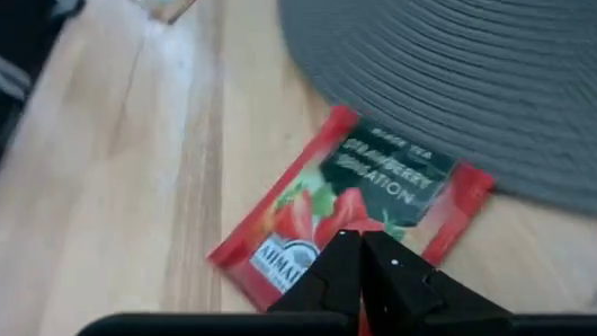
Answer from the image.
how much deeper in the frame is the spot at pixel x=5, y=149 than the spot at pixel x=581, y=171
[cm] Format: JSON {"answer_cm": 18.0}
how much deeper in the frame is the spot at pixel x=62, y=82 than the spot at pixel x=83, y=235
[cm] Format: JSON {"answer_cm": 11.4}
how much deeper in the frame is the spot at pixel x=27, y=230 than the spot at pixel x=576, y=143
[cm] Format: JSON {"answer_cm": 11.4}
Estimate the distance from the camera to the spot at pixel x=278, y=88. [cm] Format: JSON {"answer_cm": 17.4}
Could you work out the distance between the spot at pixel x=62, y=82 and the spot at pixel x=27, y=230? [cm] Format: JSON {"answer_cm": 13.8}
